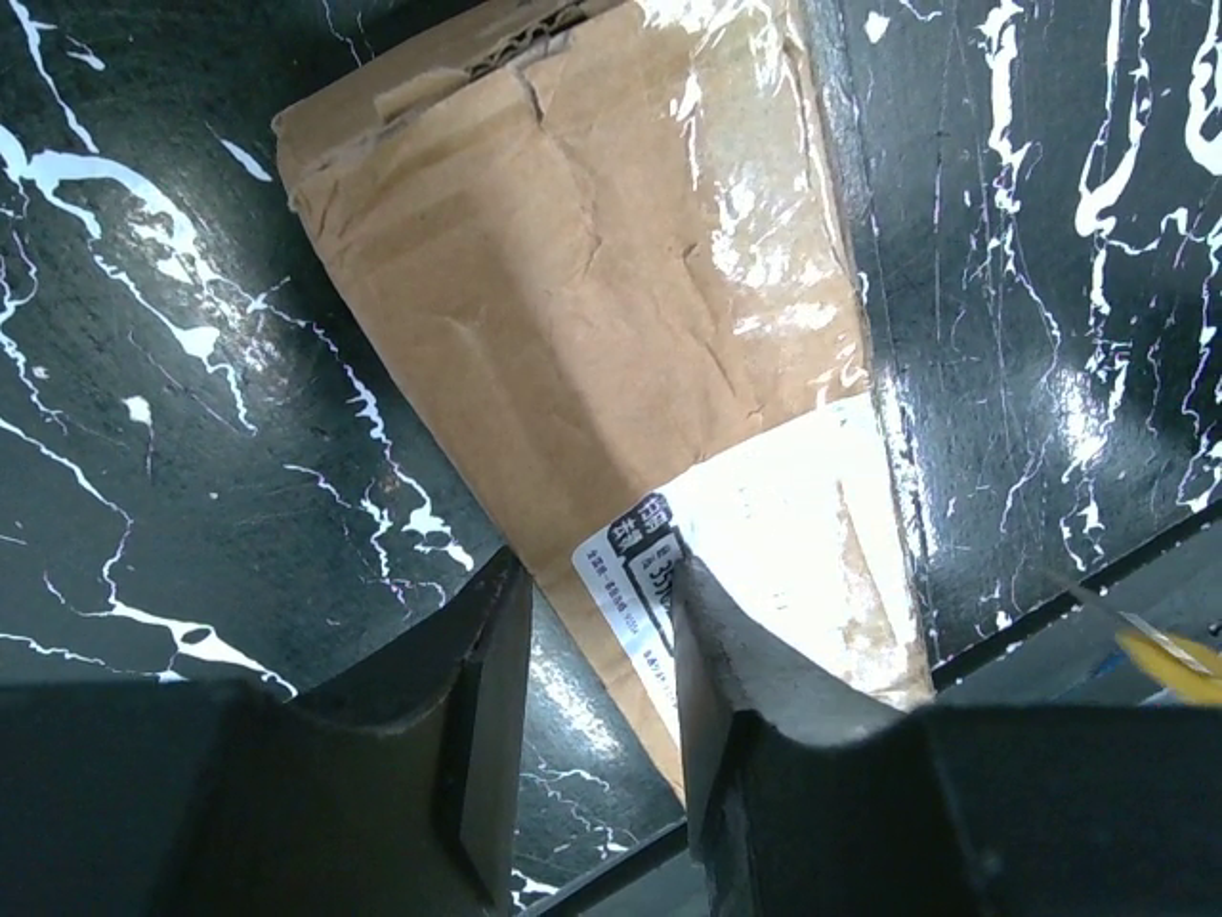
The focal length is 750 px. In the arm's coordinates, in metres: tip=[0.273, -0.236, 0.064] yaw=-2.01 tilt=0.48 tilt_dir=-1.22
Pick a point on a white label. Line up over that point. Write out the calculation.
White label: pixel (787, 514)
Spot straight below the gripper: (604, 562)
Error right in the picture ≈ 0.032 m
Error up in the picture ≈ 0.014 m
Picture right, in the arm's axes = (cos(yaw), sin(yaw)) = (cos(-2.01), sin(-2.01)) = (-0.425, -0.905)
Picture up, in the arm's axes = (-sin(yaw), cos(yaw)) = (0.905, -0.425)
Move = error right · picture right + error up · picture up = 0.032 · (-0.425, -0.905) + 0.014 · (0.905, -0.425) = (-0.001, -0.035) m
Target = tip + move = (0.273, -0.236) + (-0.001, -0.035) = (0.272, -0.271) m
Length of the move = √((-0.001)² + (-0.035)²) = 0.035 m
Lined up to begin with (within 0.02 m)? 0.035 ≥ 0.02, so no
